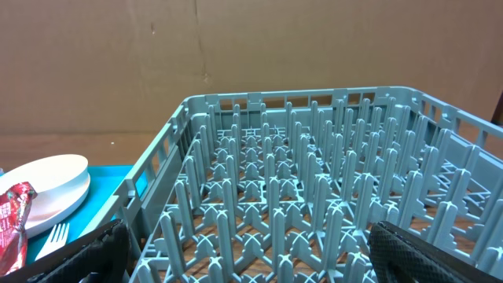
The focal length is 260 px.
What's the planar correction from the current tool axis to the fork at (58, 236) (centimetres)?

Left by 24.9 cm and down by 17.9 cm

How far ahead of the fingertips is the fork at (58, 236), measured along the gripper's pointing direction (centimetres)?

Around 17.4 cm

